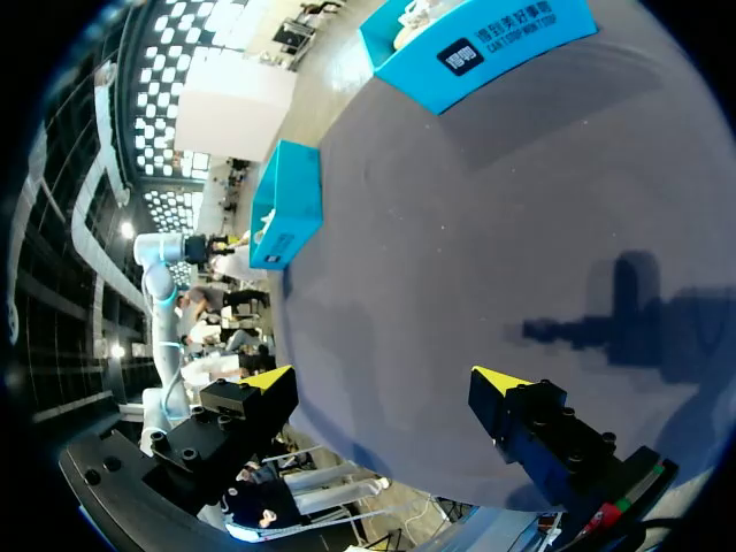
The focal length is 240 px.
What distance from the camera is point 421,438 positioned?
347 millimetres

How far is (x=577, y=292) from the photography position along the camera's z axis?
196 millimetres

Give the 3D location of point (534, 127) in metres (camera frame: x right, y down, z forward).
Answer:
(0.193, -0.200, 0.218)

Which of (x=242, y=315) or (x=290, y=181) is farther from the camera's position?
(x=242, y=315)

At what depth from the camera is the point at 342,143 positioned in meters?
0.58

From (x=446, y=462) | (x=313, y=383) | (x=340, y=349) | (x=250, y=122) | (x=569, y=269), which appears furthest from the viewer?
(x=250, y=122)

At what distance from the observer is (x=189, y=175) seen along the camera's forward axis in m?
5.01

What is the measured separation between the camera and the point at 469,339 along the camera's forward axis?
0.30 meters

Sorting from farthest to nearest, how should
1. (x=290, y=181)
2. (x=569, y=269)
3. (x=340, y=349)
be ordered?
(x=290, y=181) → (x=340, y=349) → (x=569, y=269)

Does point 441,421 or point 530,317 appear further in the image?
point 441,421

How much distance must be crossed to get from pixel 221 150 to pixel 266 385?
261.31 inches

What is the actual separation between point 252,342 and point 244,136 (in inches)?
184.25

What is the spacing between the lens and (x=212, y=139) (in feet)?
12.76

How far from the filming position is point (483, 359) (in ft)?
0.92

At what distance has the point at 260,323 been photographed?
439.8 cm

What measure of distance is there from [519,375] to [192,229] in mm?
8169

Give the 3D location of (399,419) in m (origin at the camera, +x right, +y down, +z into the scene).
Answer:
(0.028, 0.248, 0.390)

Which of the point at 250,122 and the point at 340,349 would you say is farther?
the point at 250,122

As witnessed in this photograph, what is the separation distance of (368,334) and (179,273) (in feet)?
25.09

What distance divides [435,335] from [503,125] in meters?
0.32

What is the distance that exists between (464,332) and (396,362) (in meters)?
0.15

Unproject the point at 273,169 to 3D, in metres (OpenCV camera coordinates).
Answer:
(-0.390, -0.398, 0.721)

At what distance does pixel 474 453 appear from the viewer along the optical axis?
0.27 meters
